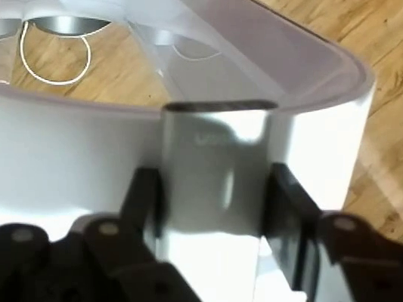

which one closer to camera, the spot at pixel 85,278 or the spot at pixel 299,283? The spot at pixel 85,278.
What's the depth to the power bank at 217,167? Roughly 16.1cm.
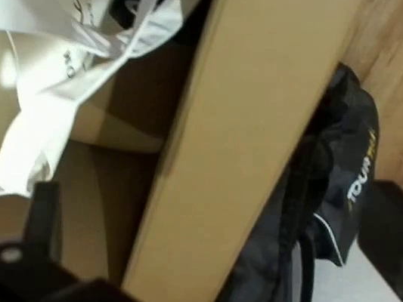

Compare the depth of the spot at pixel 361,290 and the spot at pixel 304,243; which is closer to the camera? The spot at pixel 304,243.
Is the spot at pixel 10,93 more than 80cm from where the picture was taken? No.
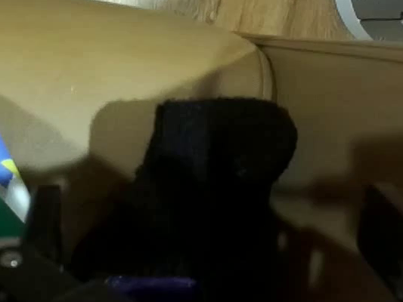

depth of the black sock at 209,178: Roughly 25.2cm.
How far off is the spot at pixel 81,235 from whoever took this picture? Roughly 29.3cm.
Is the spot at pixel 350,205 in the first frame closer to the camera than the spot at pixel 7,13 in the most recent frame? No.
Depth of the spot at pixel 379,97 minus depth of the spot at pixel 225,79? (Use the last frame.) Roughly -9.7cm.
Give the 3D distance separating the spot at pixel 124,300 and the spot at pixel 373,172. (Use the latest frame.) Roughly 16.3cm.
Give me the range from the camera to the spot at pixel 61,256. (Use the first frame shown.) Roughly 12.0cm.
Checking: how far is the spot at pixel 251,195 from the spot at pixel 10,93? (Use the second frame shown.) Roughly 30.6cm.
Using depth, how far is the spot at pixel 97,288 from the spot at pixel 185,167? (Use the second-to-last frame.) Roughly 41.2cm.
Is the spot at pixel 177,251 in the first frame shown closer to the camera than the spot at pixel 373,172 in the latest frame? Yes.
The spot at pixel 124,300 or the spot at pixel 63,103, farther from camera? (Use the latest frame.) The spot at pixel 63,103.
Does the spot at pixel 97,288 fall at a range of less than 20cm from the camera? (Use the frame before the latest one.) Yes.
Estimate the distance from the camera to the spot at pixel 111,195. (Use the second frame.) Roughly 78.2cm.
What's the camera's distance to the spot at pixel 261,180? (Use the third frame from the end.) Roughly 16.5cm.
